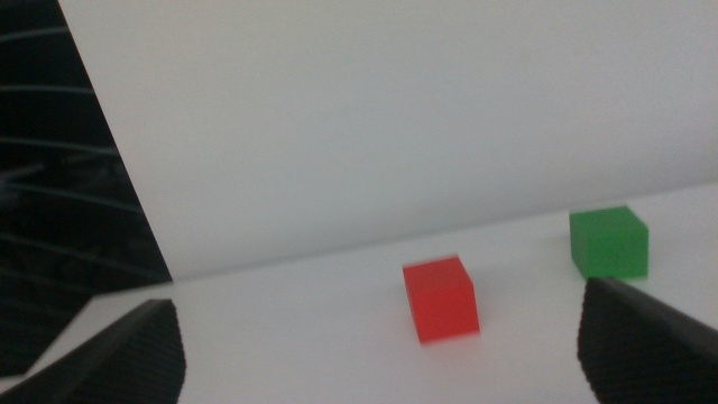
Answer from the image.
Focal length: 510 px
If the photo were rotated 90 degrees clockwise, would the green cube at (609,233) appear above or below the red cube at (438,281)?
below
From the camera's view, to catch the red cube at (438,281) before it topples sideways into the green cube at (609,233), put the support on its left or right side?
right
